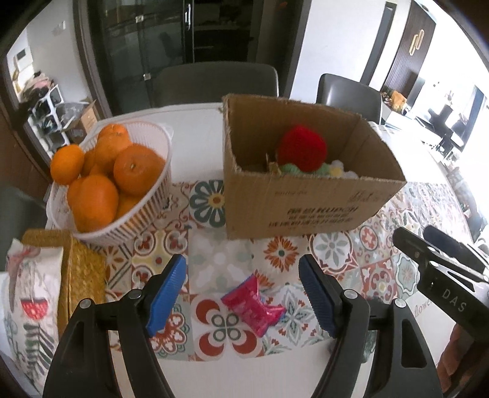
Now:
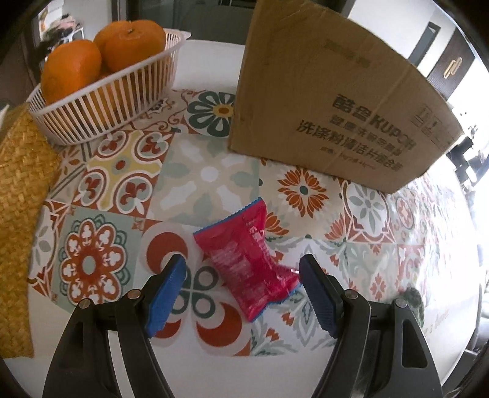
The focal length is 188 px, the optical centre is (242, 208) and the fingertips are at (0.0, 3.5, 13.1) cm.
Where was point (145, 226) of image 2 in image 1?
[190, 298]
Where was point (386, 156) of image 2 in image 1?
[336, 219]
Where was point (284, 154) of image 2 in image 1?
[264, 235]
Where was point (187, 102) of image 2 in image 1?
[187, 197]
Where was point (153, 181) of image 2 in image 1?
[186, 270]
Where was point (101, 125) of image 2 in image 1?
[132, 233]
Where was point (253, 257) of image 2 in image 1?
[254, 306]
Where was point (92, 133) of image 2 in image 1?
[126, 238]
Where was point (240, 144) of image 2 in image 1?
[234, 236]
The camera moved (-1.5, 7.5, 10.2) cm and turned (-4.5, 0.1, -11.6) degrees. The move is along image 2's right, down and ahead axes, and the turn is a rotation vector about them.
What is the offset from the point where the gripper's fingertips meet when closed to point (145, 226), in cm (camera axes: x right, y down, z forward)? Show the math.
Match in image 1: (190, 298)
Lens distortion: too large to triangulate
Depth ≈ 13.7 cm
Right of the camera ≈ -7.8 cm
Down from the camera ≈ 1.5 cm
From the fingertips = (right, down, depth) − fingertips = (-7.8, 1.5, 13.7) − (0.0, 3.5, 13.1) = (-7.8, -2.0, 0.6) cm
Between the fingers? no
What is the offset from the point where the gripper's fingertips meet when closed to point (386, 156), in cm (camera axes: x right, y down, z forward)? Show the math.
Match in image 1: (336, 219)
Lens distortion: too large to triangulate
Depth ≈ 14.1 cm
Right of the camera ≈ 14.3 cm
Down from the camera ≈ -5.1 cm
From the fingertips = (right, down, depth) − fingertips = (14.3, -5.1, 14.1) − (0.0, 3.5, 13.1) = (14.3, -8.6, 1.0) cm
Between the fingers? no
